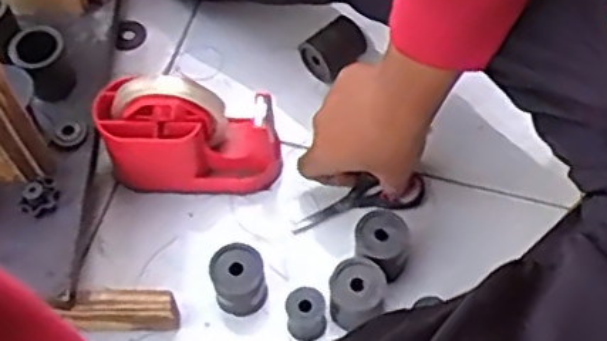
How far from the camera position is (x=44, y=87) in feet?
2.275

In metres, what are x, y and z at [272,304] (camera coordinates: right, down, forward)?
(-0.026, 0.111, 0.711)

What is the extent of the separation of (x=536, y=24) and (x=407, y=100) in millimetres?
114

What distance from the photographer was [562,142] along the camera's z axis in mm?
478

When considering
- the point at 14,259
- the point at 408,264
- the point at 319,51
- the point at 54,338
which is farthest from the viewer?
the point at 319,51

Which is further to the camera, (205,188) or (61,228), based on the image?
(205,188)

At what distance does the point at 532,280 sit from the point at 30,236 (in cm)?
43.9

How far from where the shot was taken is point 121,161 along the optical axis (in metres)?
0.706

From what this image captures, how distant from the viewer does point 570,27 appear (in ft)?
1.545

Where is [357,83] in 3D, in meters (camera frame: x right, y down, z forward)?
(0.041, -0.067, 0.656)

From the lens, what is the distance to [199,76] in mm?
827

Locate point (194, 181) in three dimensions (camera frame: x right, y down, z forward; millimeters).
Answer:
(-94, 9, 732)

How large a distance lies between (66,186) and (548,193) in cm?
40.4

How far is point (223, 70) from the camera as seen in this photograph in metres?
0.825

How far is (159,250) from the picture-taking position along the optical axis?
2.359 ft

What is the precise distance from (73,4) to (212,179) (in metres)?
0.238

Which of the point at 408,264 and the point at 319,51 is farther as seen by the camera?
the point at 319,51

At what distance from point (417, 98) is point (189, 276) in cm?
26.2

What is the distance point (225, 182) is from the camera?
732 mm

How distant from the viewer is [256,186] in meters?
0.745

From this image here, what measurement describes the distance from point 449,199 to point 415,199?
0.098 ft

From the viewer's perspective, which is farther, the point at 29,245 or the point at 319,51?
the point at 319,51

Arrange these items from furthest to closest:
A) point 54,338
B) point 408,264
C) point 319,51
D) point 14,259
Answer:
point 319,51
point 408,264
point 14,259
point 54,338
